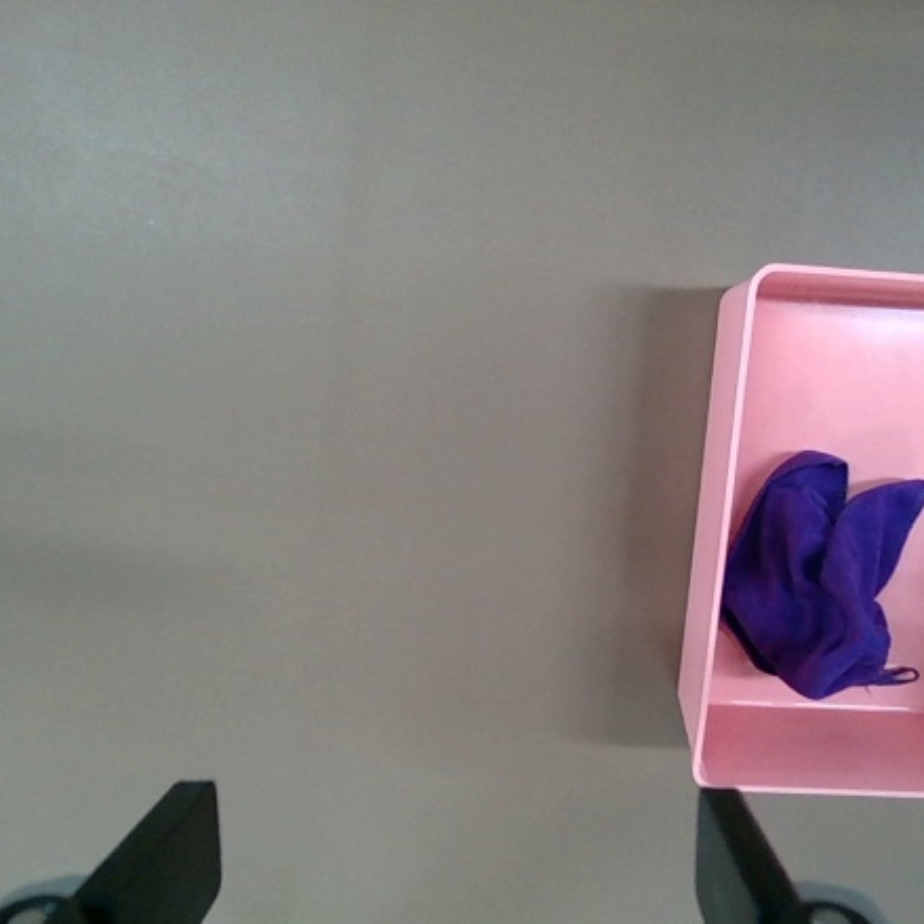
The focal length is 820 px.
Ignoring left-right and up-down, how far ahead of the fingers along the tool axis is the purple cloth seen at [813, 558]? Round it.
37 cm.
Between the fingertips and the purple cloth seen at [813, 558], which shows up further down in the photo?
The fingertips.
